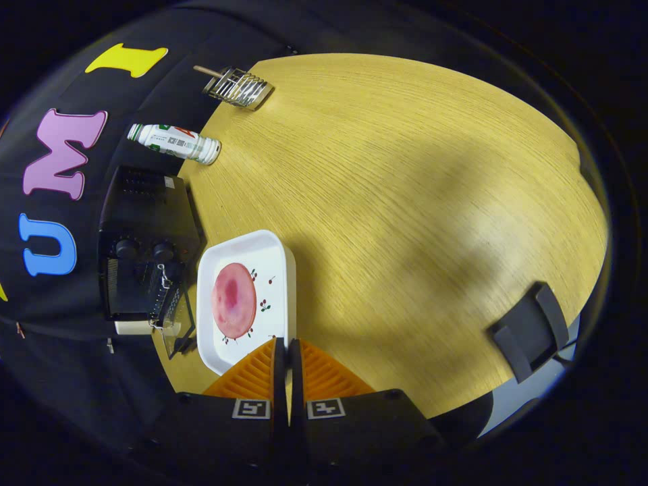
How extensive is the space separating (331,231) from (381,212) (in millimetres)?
50

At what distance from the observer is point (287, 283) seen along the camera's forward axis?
14.5 cm

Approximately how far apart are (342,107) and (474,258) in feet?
0.70

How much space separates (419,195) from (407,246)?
0.05m

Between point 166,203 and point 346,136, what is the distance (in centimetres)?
33.2

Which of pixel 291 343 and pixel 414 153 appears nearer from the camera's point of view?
pixel 291 343

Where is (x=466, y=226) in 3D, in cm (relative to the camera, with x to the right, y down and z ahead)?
(10.3, -1.4, 13.4)

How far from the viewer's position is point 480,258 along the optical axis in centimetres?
12.7

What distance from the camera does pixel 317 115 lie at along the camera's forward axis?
0.22 m

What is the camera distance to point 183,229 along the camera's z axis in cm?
30.8

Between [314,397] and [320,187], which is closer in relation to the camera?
[314,397]

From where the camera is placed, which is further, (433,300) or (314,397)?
(433,300)

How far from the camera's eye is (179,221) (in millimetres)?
315

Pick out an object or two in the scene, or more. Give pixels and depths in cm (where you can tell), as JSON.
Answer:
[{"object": "black bracket", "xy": [531, 331]}, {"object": "black toaster oven", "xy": [143, 229], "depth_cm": 24.5}, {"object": "wooden table", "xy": [406, 202], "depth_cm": 16.2}, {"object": "white square plate", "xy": [271, 263], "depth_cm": 18.0}, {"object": "white bottle", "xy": [177, 142], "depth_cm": 30.0}, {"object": "wooden handle", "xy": [206, 71]}]

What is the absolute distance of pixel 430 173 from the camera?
15.1 cm

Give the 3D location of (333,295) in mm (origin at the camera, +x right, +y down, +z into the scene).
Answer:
(9, 53, 192)

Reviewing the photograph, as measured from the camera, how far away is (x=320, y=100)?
221 millimetres

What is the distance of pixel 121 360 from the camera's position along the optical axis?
574 mm
